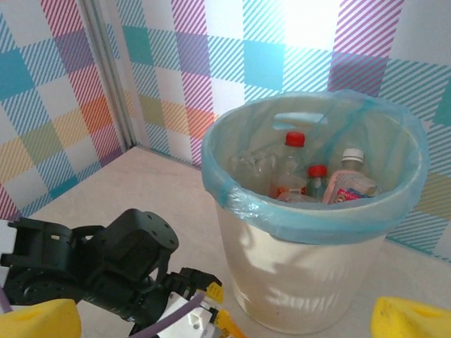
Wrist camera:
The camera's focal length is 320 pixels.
Prompt: How far forward is the bin at pixel (312, 267), measured from the fingertips along where the gripper points (inches)?
Response: 9.1 inches

Prompt: hmm, the bin at pixel (312, 267)... left of my hand or right?
Response: right

